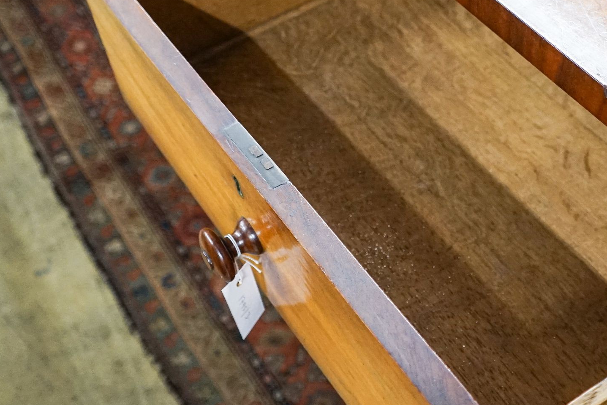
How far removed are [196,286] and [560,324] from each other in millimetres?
631

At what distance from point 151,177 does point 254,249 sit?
2.43 feet

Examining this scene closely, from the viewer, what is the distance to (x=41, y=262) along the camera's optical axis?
130cm

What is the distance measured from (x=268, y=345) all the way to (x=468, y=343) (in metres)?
0.52

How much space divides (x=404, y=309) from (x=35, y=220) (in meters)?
0.77

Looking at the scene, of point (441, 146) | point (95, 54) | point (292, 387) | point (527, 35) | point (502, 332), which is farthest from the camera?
point (95, 54)

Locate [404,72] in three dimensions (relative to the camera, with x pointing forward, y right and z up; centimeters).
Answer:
(87, 9, 12)

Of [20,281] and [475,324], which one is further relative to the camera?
[20,281]

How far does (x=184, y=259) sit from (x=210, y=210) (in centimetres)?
50

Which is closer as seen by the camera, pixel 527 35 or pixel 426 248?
pixel 527 35

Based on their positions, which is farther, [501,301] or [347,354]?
[501,301]

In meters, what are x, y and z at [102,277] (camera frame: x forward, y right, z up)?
(1.28, -0.25, -0.09)

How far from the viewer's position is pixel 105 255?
4.24ft

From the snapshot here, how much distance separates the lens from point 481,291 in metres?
0.72

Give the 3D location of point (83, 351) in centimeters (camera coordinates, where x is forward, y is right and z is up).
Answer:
(121, -26, -17)

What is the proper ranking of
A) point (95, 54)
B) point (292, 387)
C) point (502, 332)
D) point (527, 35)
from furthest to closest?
point (95, 54)
point (292, 387)
point (502, 332)
point (527, 35)

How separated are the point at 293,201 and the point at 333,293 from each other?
63 mm

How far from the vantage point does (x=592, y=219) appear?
74 centimetres

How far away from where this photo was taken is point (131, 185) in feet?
4.48

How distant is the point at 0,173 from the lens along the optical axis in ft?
4.66

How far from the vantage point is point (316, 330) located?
64 cm

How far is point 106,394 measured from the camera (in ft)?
3.81

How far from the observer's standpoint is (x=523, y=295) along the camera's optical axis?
2.32 ft
